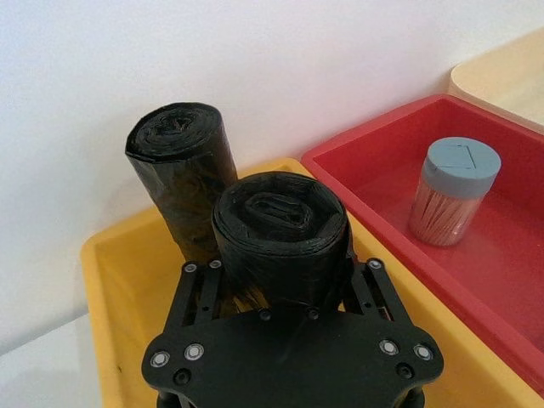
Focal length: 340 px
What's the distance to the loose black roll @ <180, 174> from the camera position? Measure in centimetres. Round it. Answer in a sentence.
The distance between the lens and the loose black roll @ <180, 174> is 15 cm.
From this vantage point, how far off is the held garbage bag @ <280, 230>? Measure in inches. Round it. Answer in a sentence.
Seen from the camera, the held garbage bag @ <280, 230> lies at a depth of 5 in.
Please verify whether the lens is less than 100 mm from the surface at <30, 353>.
No
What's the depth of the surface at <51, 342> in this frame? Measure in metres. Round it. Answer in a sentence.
The surface at <51, 342> appears at a camera distance of 0.27 m.
